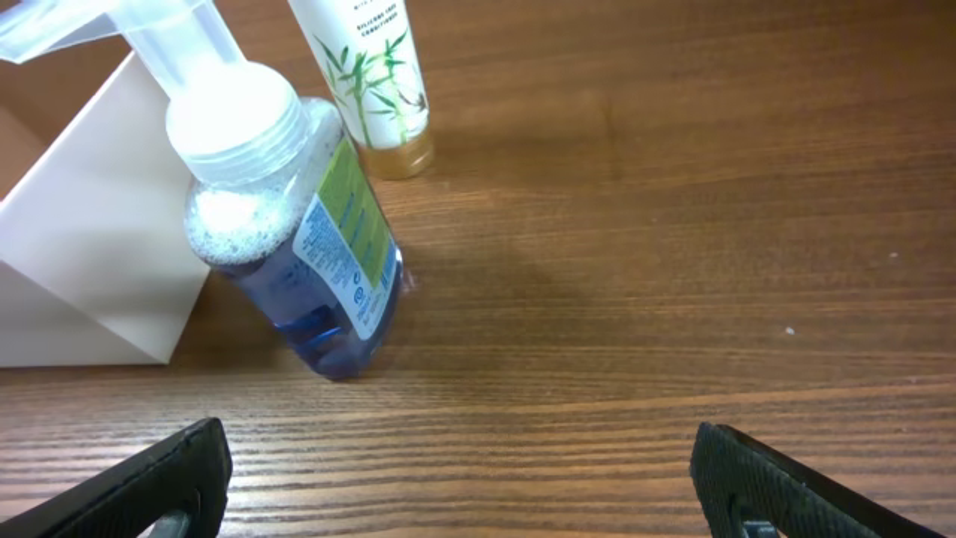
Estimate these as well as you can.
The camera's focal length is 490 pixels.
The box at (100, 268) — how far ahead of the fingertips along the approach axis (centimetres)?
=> The gripper's remaining advance to be level with the box at (100, 268) is 11.0 centimetres.
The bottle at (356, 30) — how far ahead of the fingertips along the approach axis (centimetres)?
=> The gripper's remaining advance to be level with the bottle at (356, 30) is 18.7 centimetres.
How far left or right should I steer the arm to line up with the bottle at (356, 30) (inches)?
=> Lining my fingers up with the bottle at (356, 30) takes a sideways move of 2.3 inches left.
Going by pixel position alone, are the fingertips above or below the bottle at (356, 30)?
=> The fingertips appear below the bottle at (356, 30) in the photo.
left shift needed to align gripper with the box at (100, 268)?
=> yes
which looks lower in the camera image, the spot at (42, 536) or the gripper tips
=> The spot at (42, 536) is lower in the camera image.
